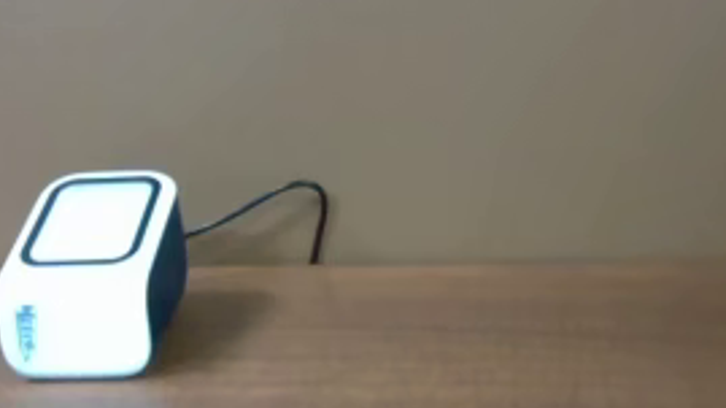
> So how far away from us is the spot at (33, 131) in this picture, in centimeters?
approximately 65.3 centimeters
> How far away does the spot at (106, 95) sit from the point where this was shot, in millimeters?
approximately 634 millimeters
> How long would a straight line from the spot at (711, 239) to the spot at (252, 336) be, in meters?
approximately 0.324 meters
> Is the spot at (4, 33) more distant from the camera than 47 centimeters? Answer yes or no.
yes
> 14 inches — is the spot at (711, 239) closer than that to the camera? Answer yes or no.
no
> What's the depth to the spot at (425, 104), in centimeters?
approximately 59.9 centimeters
